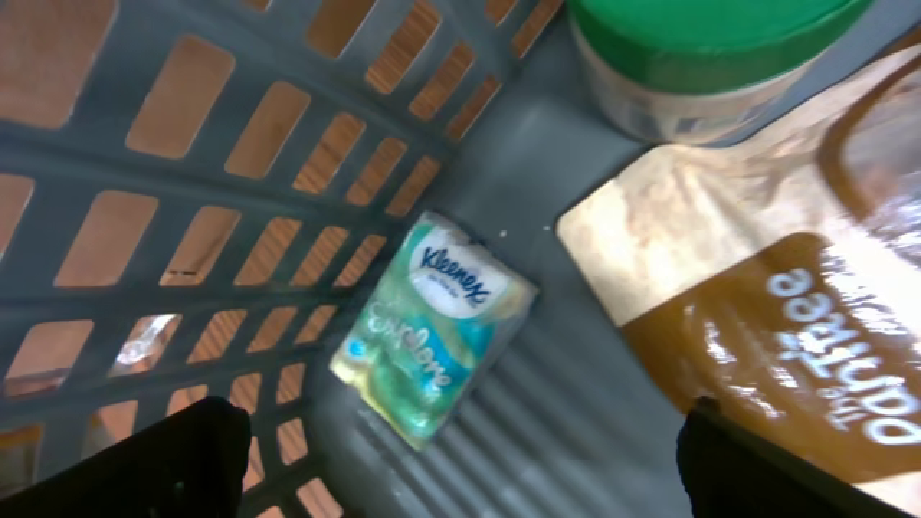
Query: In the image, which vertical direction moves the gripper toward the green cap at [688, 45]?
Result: up
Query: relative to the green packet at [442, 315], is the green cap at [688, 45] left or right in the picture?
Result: right
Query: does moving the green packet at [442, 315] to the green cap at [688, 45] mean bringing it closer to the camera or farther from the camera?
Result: closer
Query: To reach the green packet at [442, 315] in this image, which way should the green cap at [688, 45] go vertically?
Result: down
